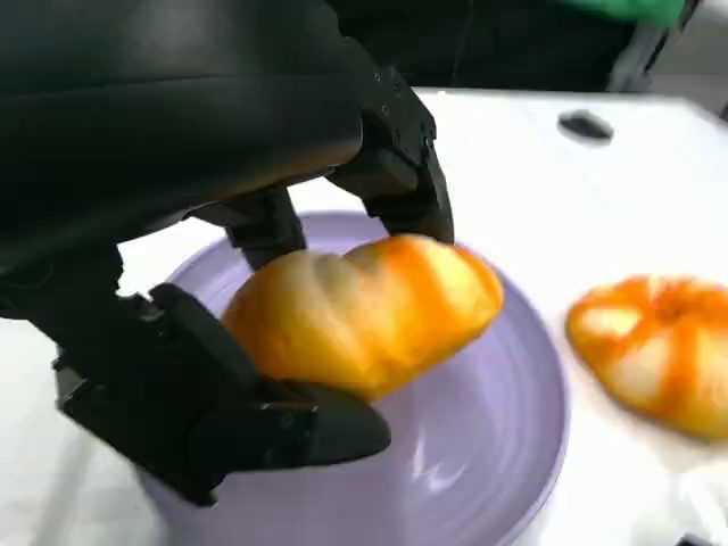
3D dist the point at column 705, row 155 to the bun at column 654, row 353 = 35.2 centimeters
the plate at column 501, row 444 z distance from camera = 19.9 centimeters
the bun at column 654, row 353 z-depth = 21.1 centimeters
the point at column 622, row 477 vs the point at column 514, row 303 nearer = The point at column 622, row 477
depth at the point at column 503, row 203 = 34.7 centimeters
